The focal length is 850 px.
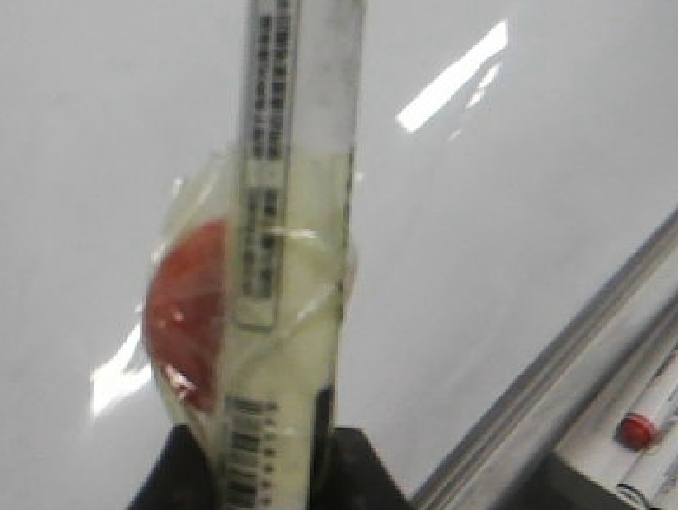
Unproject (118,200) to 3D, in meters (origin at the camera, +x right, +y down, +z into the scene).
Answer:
(-0.052, -0.013, 0.198)

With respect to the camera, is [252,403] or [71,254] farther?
[71,254]

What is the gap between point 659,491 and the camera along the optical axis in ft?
1.271

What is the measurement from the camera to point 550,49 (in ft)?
0.892

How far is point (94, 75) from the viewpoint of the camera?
0.199 metres

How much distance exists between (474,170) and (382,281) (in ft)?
0.153

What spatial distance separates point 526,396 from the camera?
0.811 feet

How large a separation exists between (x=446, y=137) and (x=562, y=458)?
20.2 centimetres

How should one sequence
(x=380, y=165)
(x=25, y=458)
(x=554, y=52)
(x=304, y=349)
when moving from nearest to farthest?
(x=304, y=349) → (x=25, y=458) → (x=380, y=165) → (x=554, y=52)

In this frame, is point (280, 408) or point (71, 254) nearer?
point (280, 408)

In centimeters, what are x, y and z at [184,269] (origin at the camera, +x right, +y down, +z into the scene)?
(-2.0, 0.2, 11.0)

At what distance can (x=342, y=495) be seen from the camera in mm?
94

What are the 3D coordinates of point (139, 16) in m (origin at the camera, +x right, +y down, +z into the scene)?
(-0.049, -0.059, 0.207)

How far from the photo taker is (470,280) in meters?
0.244

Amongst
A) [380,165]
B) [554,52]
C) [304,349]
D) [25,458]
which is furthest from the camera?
[554,52]

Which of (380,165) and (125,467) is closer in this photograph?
(125,467)

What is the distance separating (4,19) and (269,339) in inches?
5.31

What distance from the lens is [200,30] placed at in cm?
21.5

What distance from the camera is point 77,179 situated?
7.62 inches

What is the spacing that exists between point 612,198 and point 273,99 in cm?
20.6

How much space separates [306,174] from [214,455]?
0.035m

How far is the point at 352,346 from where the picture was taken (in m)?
0.222

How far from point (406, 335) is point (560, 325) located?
0.055 m
